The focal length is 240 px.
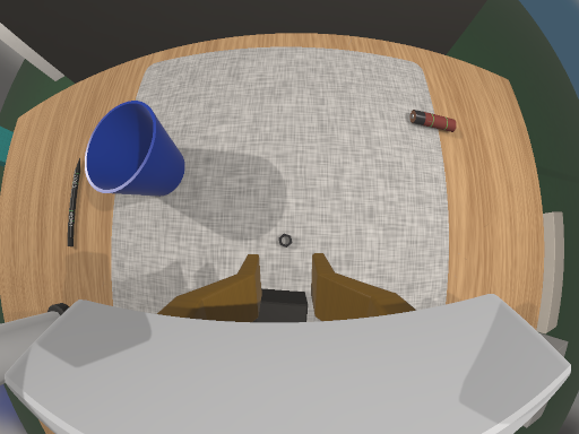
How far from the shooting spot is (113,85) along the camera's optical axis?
0.906 feet

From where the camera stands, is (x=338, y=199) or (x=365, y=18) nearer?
(x=338, y=199)

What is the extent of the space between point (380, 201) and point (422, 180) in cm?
6.4

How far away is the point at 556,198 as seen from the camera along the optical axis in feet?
3.704

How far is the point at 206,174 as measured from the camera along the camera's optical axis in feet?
0.836

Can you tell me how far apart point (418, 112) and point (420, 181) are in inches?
3.40

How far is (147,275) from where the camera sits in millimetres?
244

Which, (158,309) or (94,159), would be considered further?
(158,309)

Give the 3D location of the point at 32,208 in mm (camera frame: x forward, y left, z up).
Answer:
(258, 485, 16)

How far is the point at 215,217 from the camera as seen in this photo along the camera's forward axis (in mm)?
250

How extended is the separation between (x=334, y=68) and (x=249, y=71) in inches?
4.41

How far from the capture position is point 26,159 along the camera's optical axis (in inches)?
10.61

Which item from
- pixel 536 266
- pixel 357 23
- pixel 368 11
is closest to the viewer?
pixel 536 266

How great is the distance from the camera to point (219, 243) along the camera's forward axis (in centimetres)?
24.7

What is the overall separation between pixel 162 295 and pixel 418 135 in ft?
1.212

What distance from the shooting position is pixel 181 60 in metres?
0.275

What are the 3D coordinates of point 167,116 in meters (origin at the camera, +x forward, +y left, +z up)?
(0.264, 0.159, 0.131)
